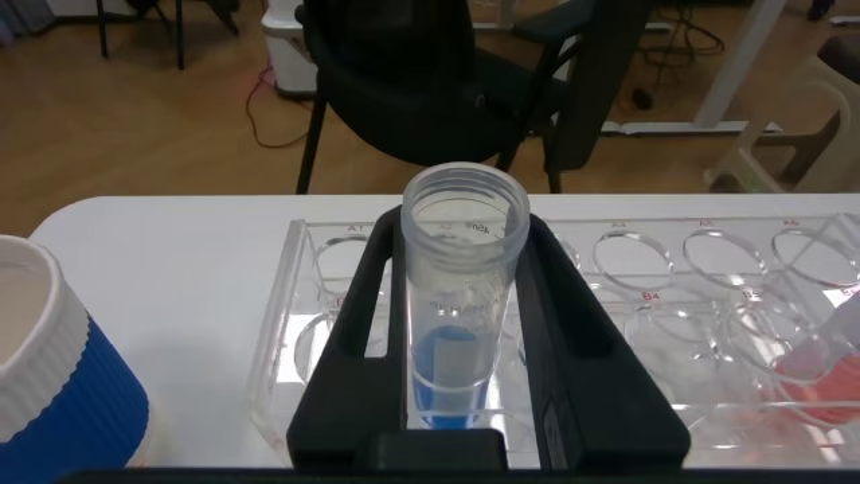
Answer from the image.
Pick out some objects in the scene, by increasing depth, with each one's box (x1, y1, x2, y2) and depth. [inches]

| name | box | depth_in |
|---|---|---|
| blue and white cup | [0, 235, 152, 484] | 5.4 |
| black office chair | [296, 0, 593, 194] | 28.5 |
| beige plastic stool | [705, 56, 860, 192] | 40.3 |

